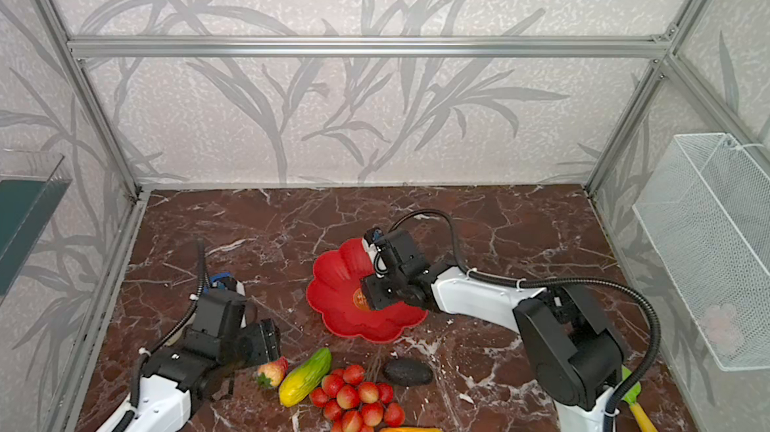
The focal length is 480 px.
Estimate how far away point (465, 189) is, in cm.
124.1
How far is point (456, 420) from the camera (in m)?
0.87
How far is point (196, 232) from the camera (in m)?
1.15
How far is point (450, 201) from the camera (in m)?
1.22
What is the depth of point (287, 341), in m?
0.97
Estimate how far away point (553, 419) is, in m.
0.88
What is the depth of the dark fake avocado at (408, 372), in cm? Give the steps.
Real size ≈ 9.0 cm
Opposite edges: (383, 372), (432, 372)
Size in the image = 432 - 383 = 49 px
Depth = focal length × real size / size in the image = 480 × 9.0 / 49 = 88.2 cm
